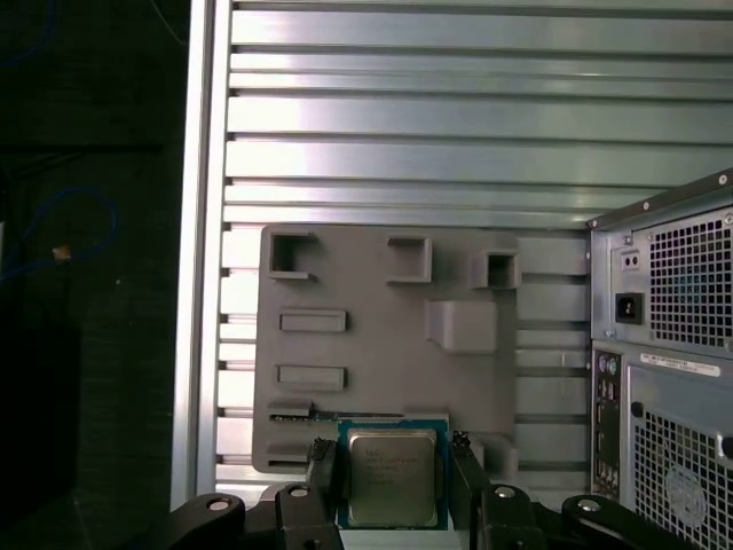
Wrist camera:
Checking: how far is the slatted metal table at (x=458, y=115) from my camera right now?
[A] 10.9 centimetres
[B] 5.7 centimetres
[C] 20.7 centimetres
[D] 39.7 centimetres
[D]
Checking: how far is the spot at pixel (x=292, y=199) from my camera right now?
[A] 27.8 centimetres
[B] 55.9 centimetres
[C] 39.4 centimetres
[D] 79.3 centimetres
[C]
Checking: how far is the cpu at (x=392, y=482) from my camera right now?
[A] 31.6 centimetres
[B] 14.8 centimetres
[B]
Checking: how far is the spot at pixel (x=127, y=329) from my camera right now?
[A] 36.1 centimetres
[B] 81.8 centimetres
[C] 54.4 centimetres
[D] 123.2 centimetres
[D]
